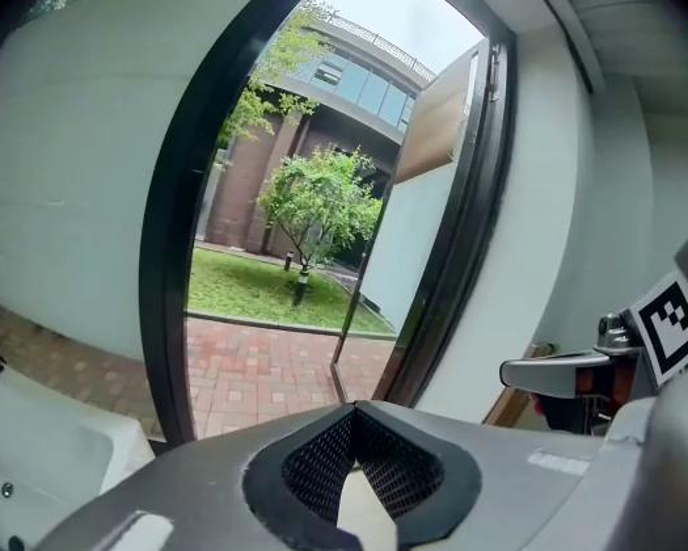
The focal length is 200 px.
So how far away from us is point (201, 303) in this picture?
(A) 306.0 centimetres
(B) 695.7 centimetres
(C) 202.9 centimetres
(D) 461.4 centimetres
(C)
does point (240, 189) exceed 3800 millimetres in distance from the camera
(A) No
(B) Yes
(B)
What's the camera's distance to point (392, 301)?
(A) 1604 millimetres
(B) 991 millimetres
(B)
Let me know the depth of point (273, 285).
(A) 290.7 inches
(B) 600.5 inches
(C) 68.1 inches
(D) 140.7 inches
(D)
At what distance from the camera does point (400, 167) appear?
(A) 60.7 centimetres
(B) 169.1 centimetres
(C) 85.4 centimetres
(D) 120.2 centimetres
(D)
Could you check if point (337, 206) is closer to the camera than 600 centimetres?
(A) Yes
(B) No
(A)
